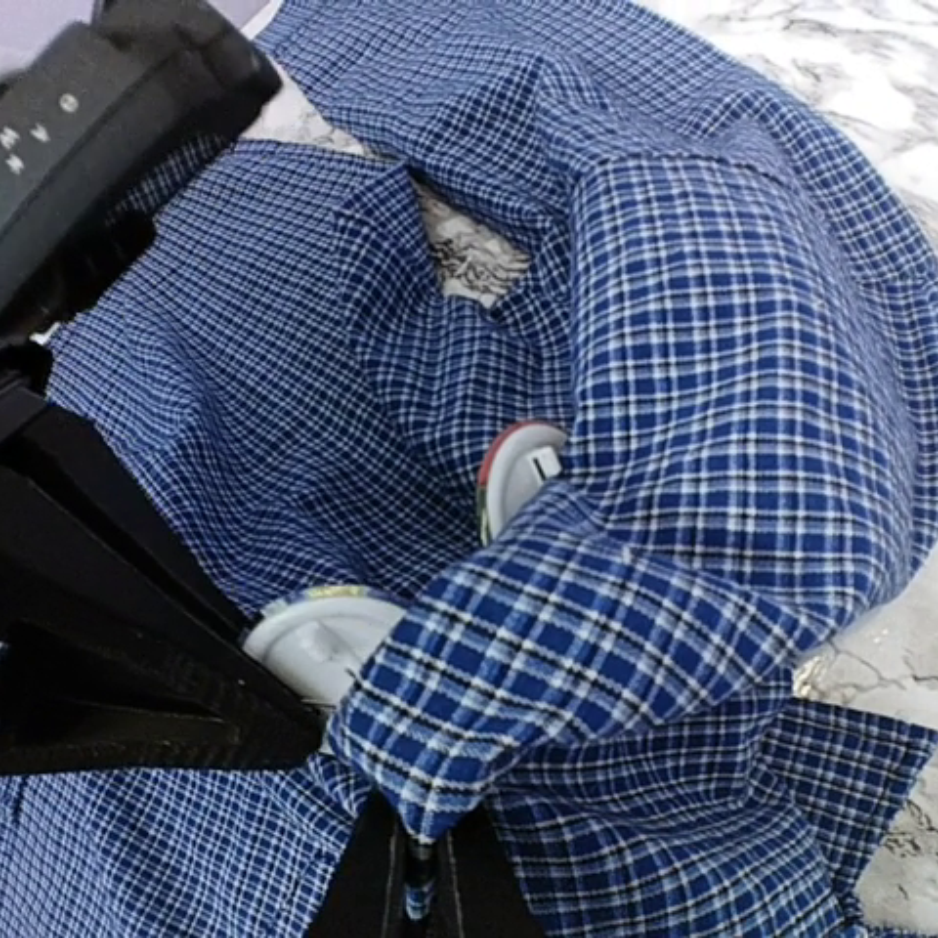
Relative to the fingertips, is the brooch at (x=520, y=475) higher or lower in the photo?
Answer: higher
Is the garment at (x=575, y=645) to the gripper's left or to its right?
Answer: right
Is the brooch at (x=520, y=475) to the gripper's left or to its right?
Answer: right
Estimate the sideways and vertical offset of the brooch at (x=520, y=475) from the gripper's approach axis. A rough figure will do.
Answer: 2 cm right / 3 cm up
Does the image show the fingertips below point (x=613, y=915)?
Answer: no
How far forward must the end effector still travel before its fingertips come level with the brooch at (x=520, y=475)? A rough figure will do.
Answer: 6 cm
